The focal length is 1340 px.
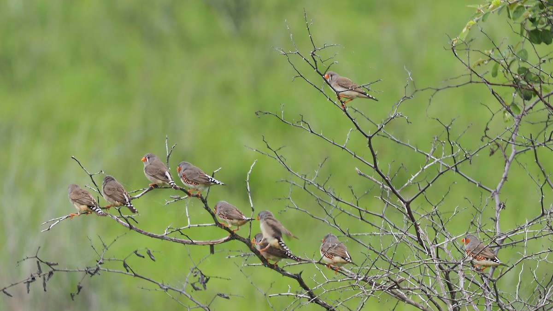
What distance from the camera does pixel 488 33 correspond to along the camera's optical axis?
26.0 m

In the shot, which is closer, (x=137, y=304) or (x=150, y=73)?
(x=137, y=304)

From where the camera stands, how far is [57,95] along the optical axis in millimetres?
28562

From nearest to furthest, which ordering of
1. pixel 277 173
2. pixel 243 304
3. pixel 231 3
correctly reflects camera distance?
pixel 243 304 → pixel 277 173 → pixel 231 3

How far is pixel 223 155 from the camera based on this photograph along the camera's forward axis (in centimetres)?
2595

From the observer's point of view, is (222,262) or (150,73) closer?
(222,262)

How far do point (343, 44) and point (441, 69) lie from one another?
6.93 ft

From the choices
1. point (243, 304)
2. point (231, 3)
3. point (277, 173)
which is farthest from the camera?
point (231, 3)

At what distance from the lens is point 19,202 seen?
20703mm

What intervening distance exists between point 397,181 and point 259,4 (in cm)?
714

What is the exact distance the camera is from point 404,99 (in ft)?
31.6

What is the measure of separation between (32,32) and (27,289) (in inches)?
853

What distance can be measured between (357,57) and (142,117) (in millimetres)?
4544

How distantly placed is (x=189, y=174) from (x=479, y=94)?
1420 cm

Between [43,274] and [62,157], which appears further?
[62,157]

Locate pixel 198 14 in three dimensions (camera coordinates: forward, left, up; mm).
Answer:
(30609, 1776, 3236)

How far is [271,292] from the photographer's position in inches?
819

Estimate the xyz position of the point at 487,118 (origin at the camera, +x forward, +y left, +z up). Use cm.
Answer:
(2556, -404, 71)

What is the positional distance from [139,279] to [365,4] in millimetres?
10717

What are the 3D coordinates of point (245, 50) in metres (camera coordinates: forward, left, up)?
(29.16, 0.68, 2.29)

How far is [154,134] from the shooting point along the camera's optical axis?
25734mm

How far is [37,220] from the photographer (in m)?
20.8

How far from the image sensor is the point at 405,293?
10531 mm
